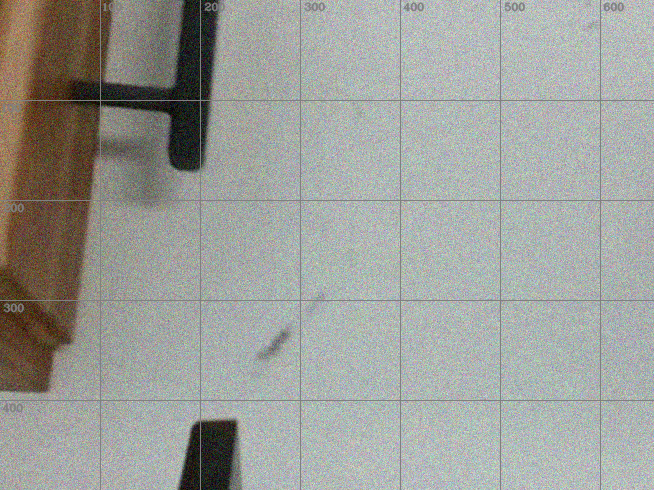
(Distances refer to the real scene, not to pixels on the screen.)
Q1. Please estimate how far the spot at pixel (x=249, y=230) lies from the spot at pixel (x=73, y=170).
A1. Approximately 8.3 cm

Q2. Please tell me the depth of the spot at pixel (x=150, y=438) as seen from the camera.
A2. Approximately 51.1 cm

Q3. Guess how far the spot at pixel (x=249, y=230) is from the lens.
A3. Approximately 54.1 cm

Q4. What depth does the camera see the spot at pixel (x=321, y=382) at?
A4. Approximately 51.7 cm

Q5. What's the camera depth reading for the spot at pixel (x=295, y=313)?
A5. Approximately 52.8 cm

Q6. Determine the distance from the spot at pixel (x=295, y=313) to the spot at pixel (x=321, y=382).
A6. Approximately 3.3 cm

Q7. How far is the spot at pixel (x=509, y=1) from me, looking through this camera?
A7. Approximately 57.4 cm

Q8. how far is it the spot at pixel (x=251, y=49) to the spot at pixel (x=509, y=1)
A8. Approximately 12.2 cm

